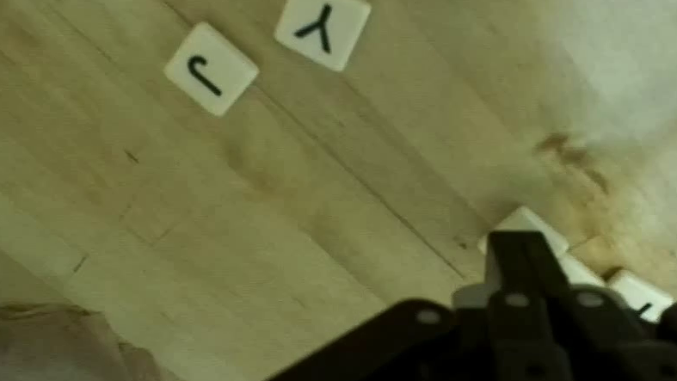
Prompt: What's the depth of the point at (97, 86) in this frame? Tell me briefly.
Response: About 18.5 cm from the camera.

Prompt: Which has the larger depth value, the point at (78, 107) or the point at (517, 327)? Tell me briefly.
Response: Probably the point at (78, 107).

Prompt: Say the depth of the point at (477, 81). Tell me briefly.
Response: The point at (477, 81) sits about 15.7 cm away.

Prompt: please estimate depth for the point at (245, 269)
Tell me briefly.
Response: About 21.1 cm from the camera.

